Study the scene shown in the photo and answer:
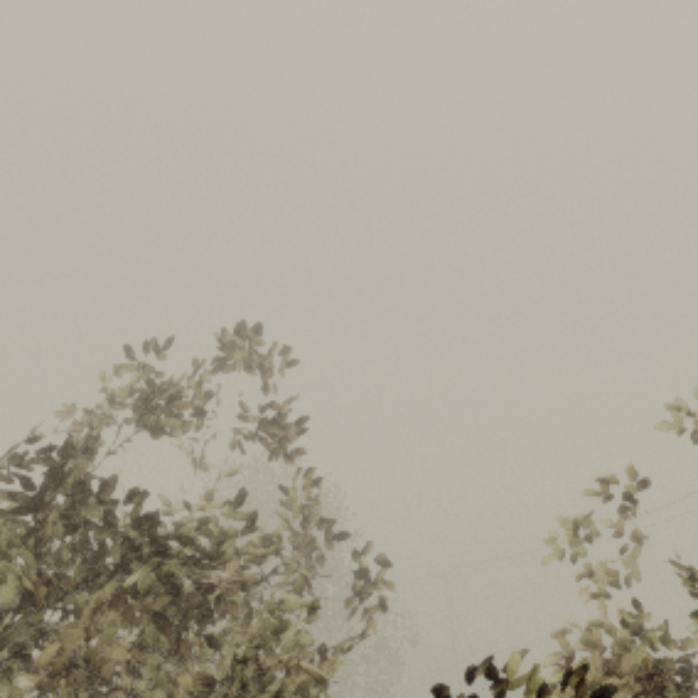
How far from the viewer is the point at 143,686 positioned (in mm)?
7158

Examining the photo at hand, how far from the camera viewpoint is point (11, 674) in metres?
4.83

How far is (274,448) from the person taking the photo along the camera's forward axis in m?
6.31

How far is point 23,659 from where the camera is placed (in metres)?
4.94

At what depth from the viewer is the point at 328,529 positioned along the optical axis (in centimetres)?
735

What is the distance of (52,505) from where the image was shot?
5186mm

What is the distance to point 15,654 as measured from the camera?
4888 mm

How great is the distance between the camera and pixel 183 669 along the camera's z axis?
5.30 m
